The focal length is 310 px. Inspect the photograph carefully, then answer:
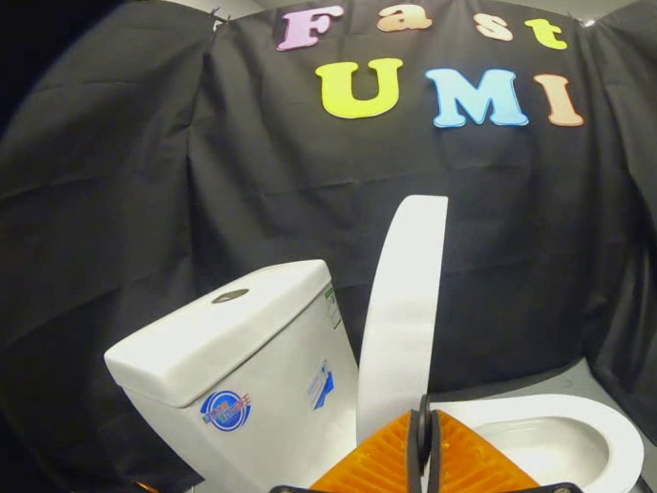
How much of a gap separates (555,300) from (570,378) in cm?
36.6

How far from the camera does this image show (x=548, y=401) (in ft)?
1.06

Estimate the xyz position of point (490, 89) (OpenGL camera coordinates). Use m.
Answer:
(0.550, 0.733, -0.960)

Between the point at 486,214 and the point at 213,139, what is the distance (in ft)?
3.57

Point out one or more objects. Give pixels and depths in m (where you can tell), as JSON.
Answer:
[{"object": "round flush button", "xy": [230, 295]}, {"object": "toilet lid", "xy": [404, 310]}, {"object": "white cistern", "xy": [240, 357], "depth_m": 0.249}, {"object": "blue arrow-like sticker", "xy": [322, 387], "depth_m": 0.367}, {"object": "toilet seat", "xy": [574, 424], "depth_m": 0.267}, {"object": "round blue-and-red sticker", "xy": [225, 410]}]

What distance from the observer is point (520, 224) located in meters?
0.93

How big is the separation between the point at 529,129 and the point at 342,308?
40.39 inches

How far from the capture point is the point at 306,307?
0.38 metres

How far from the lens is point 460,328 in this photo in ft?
3.18

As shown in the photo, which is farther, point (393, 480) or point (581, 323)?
point (581, 323)

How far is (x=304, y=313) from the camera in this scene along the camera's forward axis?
37.6cm

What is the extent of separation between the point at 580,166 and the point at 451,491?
1.31 metres

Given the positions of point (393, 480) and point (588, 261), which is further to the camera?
point (588, 261)

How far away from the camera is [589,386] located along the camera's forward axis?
2.336 ft

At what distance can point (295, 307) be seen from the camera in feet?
1.17

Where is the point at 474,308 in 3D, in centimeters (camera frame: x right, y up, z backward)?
(49.0, -24.0, -96.1)

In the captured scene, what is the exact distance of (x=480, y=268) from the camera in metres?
0.96
